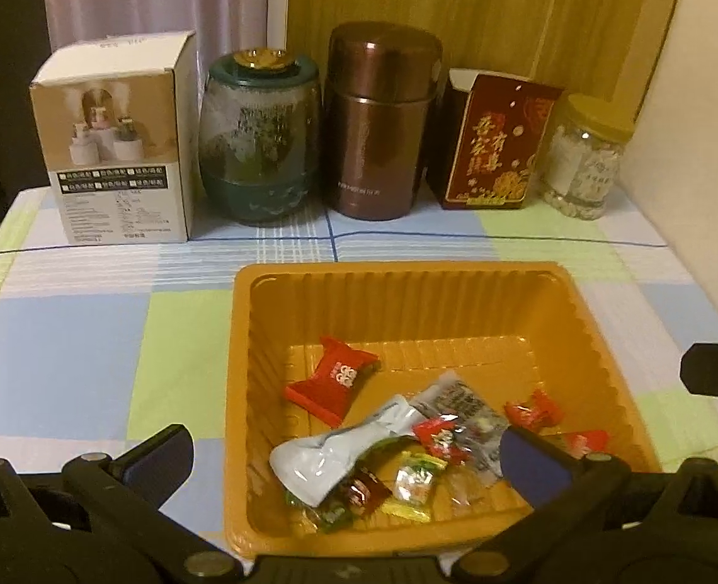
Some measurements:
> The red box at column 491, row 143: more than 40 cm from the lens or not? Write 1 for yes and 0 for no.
1
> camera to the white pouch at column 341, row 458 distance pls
Close to 27.1 cm.
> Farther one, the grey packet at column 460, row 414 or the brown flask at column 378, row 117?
The brown flask is further.
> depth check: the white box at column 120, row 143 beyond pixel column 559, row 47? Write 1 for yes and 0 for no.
0
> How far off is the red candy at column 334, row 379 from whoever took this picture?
The depth is 33.0 cm.
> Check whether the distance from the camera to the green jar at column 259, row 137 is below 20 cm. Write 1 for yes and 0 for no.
0
